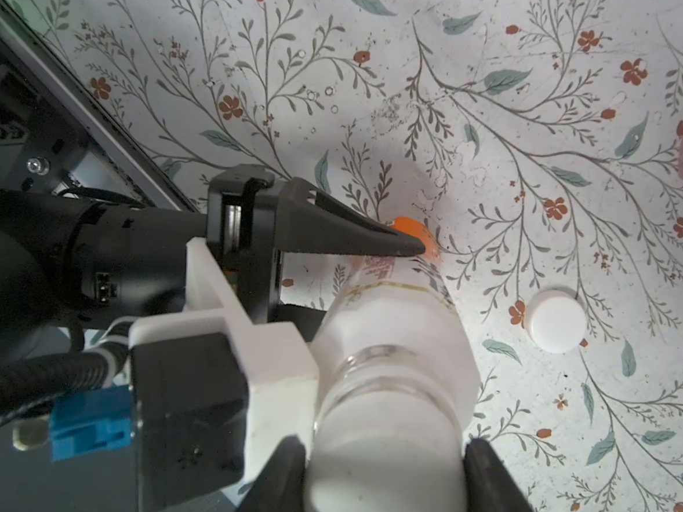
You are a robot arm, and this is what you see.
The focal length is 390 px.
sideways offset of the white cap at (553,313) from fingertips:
4.5 inches right
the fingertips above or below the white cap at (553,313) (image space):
below
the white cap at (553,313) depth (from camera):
10.5 inches
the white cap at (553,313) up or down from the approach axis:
down
